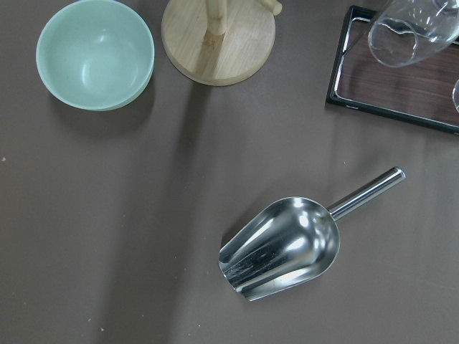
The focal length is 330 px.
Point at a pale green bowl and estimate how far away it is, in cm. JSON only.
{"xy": [96, 46], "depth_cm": 42.3}
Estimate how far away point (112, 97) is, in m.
0.419
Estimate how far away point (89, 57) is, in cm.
42.4
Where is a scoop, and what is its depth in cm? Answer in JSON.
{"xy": [287, 246], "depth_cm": 39.4}
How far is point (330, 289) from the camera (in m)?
0.413
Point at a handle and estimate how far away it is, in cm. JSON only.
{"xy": [394, 175], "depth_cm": 37.1}
